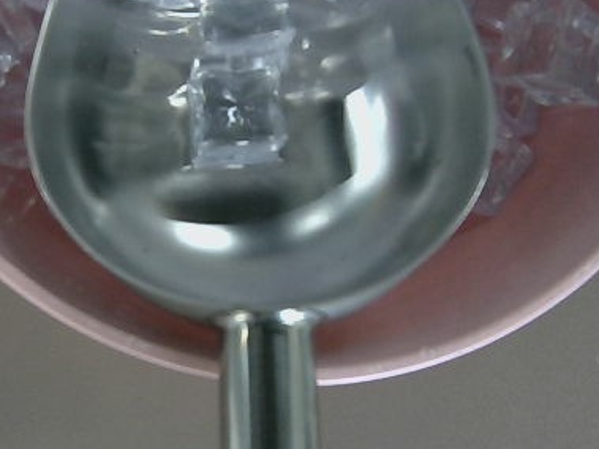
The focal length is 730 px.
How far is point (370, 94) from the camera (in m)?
0.177
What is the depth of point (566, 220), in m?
0.175
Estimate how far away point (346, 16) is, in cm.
18.2
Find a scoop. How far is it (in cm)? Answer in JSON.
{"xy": [263, 252], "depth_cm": 16.0}
